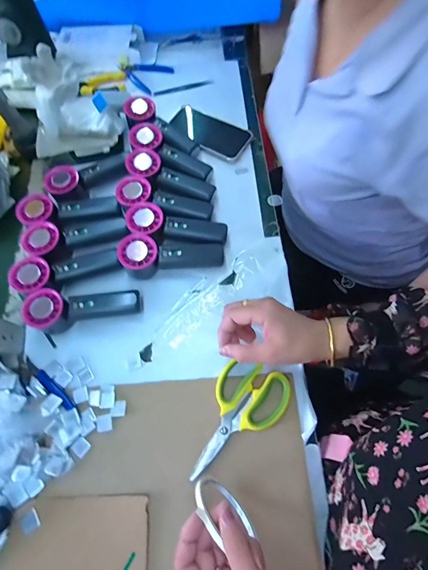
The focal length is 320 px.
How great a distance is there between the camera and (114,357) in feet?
1.52

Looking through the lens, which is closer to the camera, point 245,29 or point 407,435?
point 407,435

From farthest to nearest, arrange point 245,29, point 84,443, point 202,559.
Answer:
point 245,29 > point 84,443 > point 202,559

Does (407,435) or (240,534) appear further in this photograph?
(240,534)

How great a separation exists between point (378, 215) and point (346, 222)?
0.05 m

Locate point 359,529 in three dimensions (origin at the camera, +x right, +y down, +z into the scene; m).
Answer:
(0.110, 0.185, 0.241)

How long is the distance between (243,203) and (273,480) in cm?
41.8

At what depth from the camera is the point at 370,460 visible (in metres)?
0.26

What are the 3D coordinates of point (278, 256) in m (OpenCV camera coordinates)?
(0.104, -0.046, 0.510)

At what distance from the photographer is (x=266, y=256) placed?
51.3cm

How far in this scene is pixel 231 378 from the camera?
1.457ft

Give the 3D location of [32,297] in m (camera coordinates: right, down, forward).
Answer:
(-0.257, 0.017, 0.451)

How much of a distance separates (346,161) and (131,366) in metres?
0.39

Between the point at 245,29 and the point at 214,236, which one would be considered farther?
the point at 245,29

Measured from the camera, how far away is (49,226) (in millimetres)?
500

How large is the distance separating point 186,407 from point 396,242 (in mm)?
428

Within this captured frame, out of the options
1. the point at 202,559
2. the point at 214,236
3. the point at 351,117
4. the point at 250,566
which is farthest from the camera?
the point at 214,236

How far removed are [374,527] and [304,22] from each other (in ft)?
1.82

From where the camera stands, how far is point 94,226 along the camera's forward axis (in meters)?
0.54

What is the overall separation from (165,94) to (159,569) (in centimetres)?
79.5

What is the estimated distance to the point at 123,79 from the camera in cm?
70.0

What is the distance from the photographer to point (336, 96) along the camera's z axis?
370 millimetres

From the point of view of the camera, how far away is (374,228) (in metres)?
0.52
